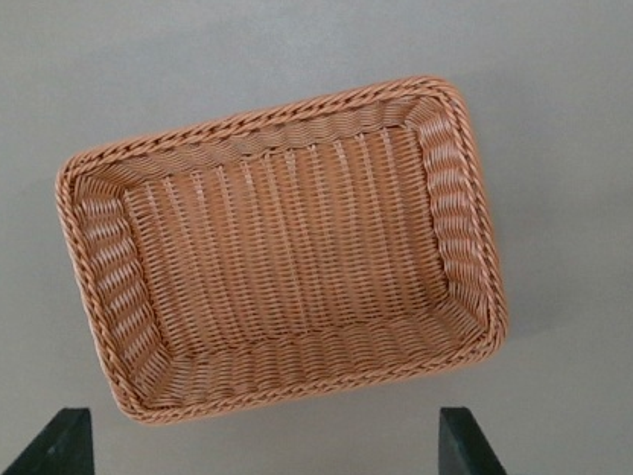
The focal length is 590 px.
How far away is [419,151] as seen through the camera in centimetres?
52.6

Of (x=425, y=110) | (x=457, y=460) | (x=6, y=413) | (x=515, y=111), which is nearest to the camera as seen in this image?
(x=457, y=460)

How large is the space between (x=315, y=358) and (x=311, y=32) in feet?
0.945

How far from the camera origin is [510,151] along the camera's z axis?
1.744 ft

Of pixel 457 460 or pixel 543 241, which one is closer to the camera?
pixel 457 460

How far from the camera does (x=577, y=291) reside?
1.826 feet

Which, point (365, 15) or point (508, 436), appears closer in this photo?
point (365, 15)

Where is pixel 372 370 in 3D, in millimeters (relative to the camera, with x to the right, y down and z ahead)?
(46, 111, 504)

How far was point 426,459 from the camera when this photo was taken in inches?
23.13

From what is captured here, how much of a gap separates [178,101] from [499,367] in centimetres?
39.0

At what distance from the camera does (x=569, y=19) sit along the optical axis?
50.8cm

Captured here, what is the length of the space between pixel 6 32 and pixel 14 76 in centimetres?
4.0

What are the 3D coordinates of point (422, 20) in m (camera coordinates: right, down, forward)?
(0.093, -0.191, 0.509)

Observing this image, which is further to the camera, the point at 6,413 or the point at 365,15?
the point at 6,413

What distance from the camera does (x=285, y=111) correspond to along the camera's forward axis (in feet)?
1.524

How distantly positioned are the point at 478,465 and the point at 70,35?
517 mm

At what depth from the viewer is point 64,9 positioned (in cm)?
50.8

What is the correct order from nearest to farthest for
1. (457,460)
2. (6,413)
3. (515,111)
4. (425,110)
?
(457,460) → (425,110) → (515,111) → (6,413)

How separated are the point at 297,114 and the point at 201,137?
79mm

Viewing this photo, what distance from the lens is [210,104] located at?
1.719ft

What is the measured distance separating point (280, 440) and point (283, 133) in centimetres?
30.1

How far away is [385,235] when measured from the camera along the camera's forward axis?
1.772ft

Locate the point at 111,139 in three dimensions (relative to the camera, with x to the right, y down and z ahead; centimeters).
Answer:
(-18.8, -9.0, 53.1)
